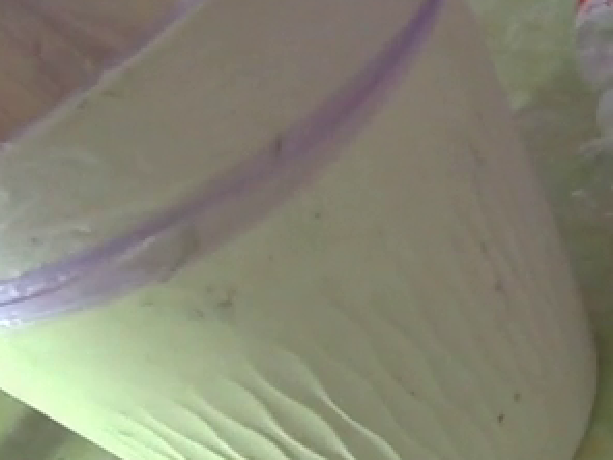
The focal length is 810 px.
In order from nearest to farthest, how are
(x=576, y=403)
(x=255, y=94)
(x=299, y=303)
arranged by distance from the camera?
(x=255, y=94) < (x=299, y=303) < (x=576, y=403)

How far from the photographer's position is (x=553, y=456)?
369 mm

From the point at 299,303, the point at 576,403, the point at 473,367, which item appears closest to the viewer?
the point at 299,303

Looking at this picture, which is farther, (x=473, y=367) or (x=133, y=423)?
(x=473, y=367)

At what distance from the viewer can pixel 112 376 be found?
10.05 inches

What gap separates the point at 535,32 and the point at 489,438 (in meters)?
0.40

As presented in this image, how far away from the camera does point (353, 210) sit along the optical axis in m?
0.24

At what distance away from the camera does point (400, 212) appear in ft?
0.83

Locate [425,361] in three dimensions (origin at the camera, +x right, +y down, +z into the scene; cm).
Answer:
(4.3, 4.7, 29.0)

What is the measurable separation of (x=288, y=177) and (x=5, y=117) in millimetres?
197

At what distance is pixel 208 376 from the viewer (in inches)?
10.22

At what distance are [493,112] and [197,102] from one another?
0.13m

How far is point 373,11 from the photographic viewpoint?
0.22 m

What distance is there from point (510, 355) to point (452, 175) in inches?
3.68

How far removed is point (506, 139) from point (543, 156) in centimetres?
25.0

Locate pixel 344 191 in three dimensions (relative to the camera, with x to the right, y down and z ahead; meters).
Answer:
(0.011, -0.011, 0.236)

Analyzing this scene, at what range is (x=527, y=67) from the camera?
60.2cm

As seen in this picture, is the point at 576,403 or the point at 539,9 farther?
the point at 539,9

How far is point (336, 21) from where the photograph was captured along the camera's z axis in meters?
0.21

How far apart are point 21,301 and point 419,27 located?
13.7 cm

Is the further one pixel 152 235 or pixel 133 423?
pixel 133 423

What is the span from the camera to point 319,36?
213mm

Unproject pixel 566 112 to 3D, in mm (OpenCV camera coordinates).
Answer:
(181, -81, 547)
